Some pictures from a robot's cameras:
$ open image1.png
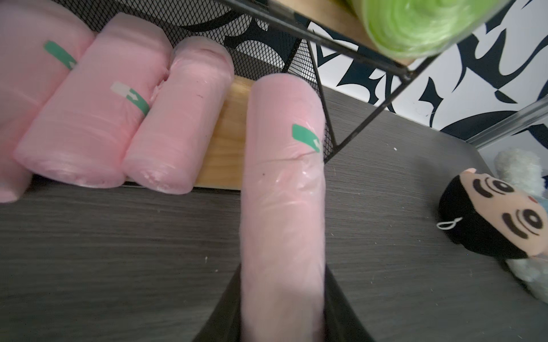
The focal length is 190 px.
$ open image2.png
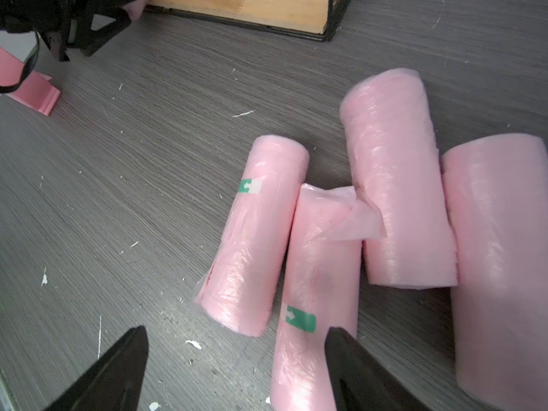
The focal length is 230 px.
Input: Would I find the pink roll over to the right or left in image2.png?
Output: Right
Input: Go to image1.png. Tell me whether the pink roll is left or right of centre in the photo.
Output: Left
